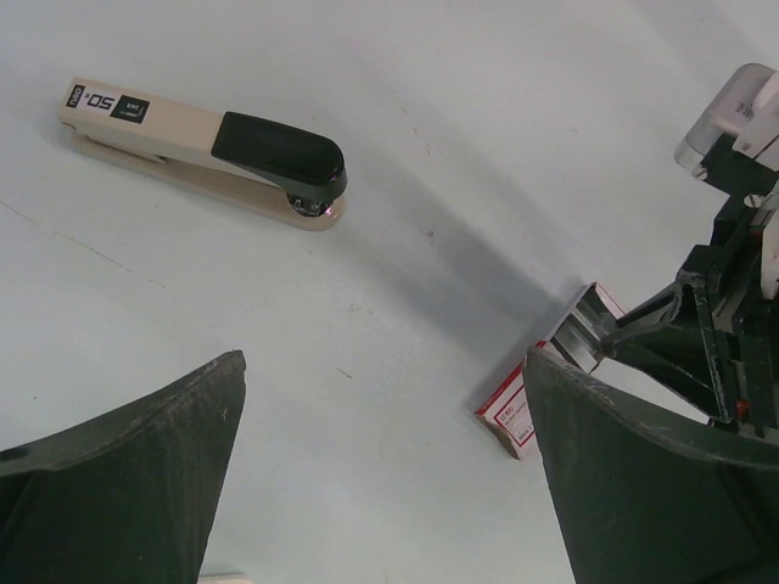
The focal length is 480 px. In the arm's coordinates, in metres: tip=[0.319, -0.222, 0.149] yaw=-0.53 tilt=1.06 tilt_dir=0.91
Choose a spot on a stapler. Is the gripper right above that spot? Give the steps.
Stapler: at (280, 170)
Spot straight below the gripper: (337, 363)
Gap right in the image: about -0.036 m
Gap up in the image: about 0.091 m
Image right, in the arm's axes = (cos(yaw), sin(yaw)) = (cos(-0.53), sin(-0.53)) = (0.863, -0.506)
Image up, in the arm's axes = (-sin(yaw), cos(yaw)) = (0.506, 0.863)
Move = gap right * image right + gap up * image up = -0.036 * (0.863, -0.506) + 0.091 * (0.506, 0.863) = (0.015, 0.097) m
New position = tip + move = (0.319, -0.222) + (0.015, 0.097) = (0.334, -0.125) m
Length of the move = sqrt(0.015^2 + 0.097^2) = 0.098 m
Lined up (within 0.02 m)? 0.098 >= 0.02, so no
